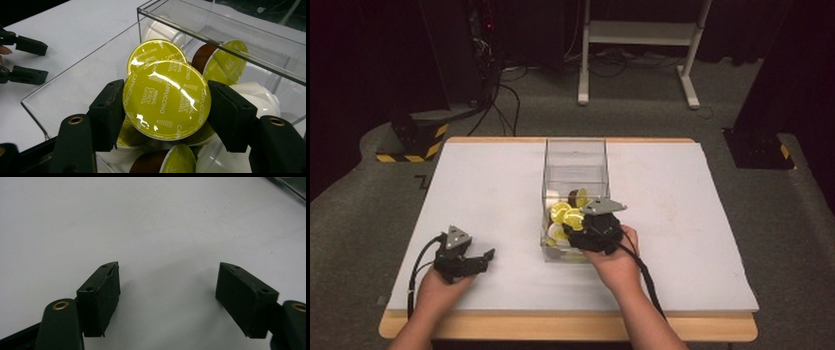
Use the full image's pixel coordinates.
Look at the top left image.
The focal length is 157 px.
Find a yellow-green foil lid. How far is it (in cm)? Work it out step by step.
Pixel: (164, 97)
Endpoints: (122, 100), (210, 100)
Apparent span = 210 − 122 = 88 px
Actual span ≈ 4.5 cm
Distance = focal length × actual span / apparent span = 157 × 4.5 / 88 = 8.0 cm
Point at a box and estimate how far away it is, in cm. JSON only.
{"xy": [217, 29], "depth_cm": 15.1}
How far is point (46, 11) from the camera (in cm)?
35.8
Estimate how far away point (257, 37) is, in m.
0.135
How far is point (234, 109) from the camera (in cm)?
6.6
